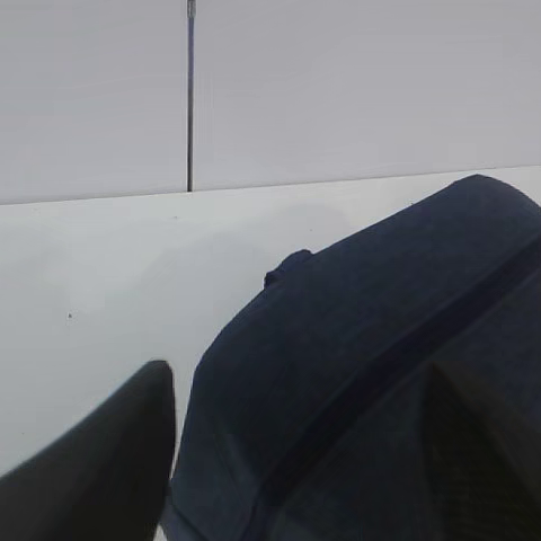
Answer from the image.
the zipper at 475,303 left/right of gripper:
right
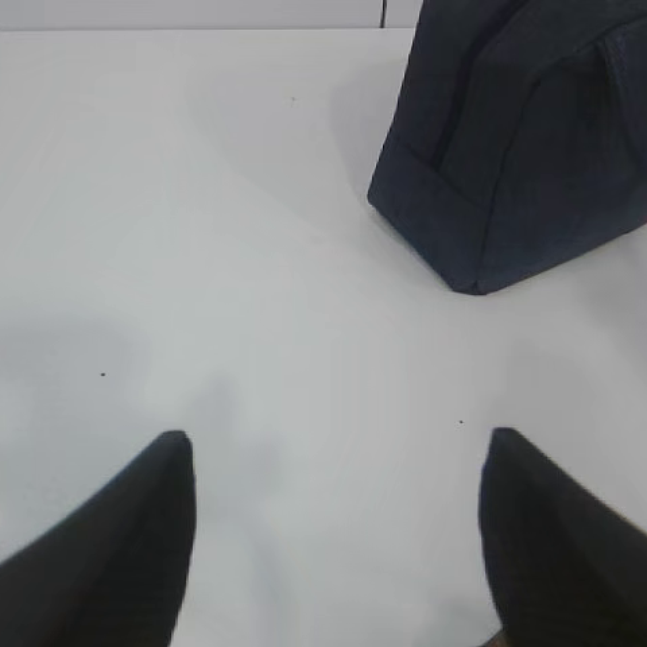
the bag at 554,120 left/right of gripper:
right
